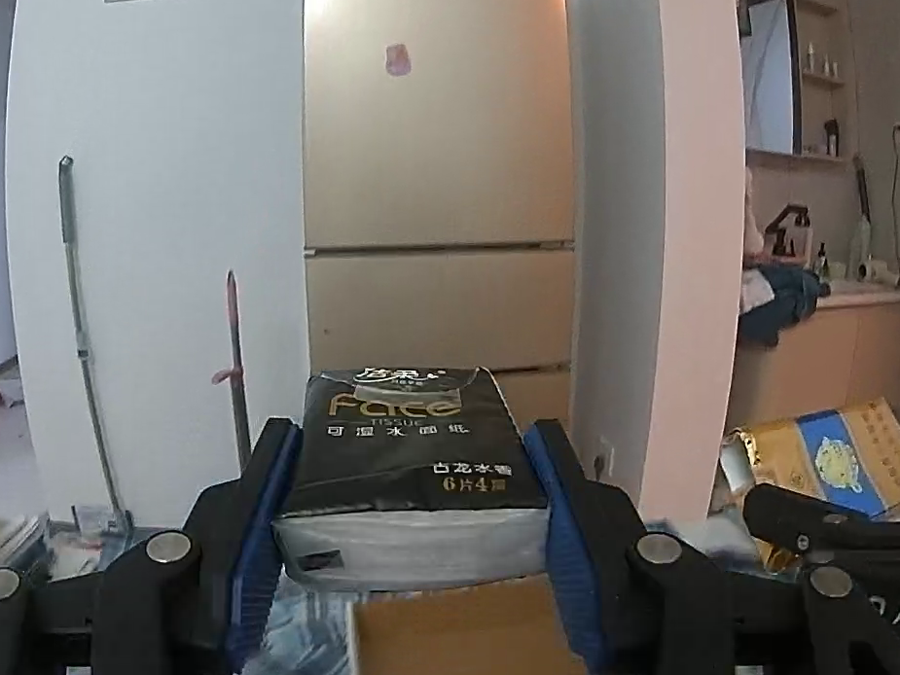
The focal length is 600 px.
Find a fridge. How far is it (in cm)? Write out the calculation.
Position in the image: (438, 45)
Opposite edges: (303, 142), (572, 140)
Size in pixels = √((572 - 303)² + (142 - 140)²) = 269 px
Physical size ≈ 52.3 cm
Depth = focal length × physical size / size in pixels = 600 × 52.3 / 269 = 116.7 cm
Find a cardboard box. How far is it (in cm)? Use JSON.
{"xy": [486, 646], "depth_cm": 38.9}
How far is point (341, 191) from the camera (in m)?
1.097
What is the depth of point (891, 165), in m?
1.640
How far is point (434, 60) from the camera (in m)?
1.085
